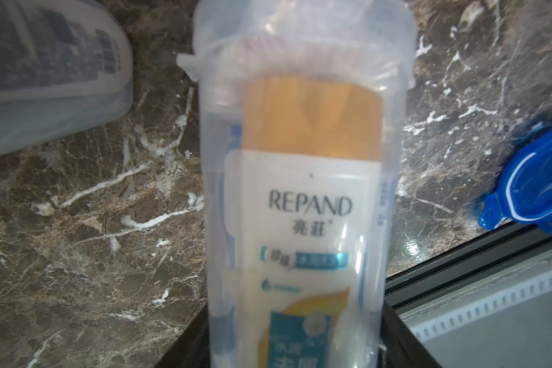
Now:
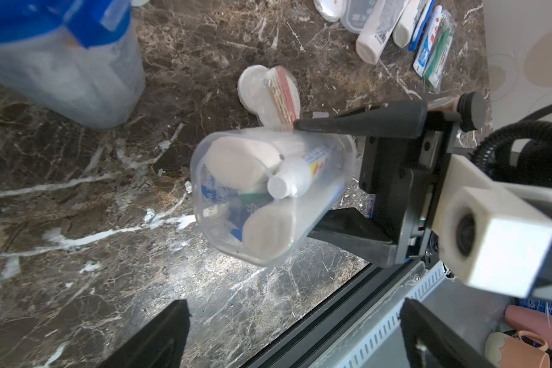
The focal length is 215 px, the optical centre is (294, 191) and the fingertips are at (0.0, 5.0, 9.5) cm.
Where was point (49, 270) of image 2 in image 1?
[137, 245]
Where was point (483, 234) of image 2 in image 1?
out of view
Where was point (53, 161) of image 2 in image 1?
[98, 160]
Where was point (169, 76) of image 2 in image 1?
[155, 19]
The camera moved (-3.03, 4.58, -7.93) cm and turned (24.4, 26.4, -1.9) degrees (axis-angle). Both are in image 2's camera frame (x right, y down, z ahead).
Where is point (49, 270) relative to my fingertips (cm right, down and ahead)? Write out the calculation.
Match in image 1: (137, 245)
Lens distortion: small
With the camera's turn undone = (137, 245) rotated by (-24.4, -26.4, 1.9) degrees = (-288, 476)
Disparity in x = -288 − 49 = -337 px
Pixels from centre = -288 − 294 = -582 px
Depth = (focal length × move right − pixels from centre × move ahead) ÷ disparity = (215 × (-3.03) − (-582) × (-7.93)) ÷ (-337) = (-651.45 − 4615.26) ÷ (-337) = -5266.71 ÷ (-337) = 15.6 cm
Right of the camera ≈ -17.9 cm
Down from the camera ≈ 5.4 cm
Offset = (right, down, depth) − fingertips = (-17.9, 5.4, 15.6) − (0.0, 5.0, 9.5) = (-17.9, 0.4, 6.1) cm
Would closing now pinch that exact spot? no
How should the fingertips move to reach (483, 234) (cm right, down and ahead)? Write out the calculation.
Match in image 1: out of view, so can't triangulate
Depth by eye ≈ 8.2 cm
Right of the camera = (x − centre x) × depth ÷ focal length = (483 − 294) × 8.2 ÷ 215 = 7.2 cm
Down from the camera = (y − centre y) × depth ÷ focal length = (234 − 191) × 8.2 ÷ 215 = 1.6 cm
Offset = (right, down, depth) − fingertips = (7.2, 1.6, 8.2) − (0.0, 5.0, 9.5) = (7.2, -3.4, -1.3) cm
Would closing now pinch that exact spot? no
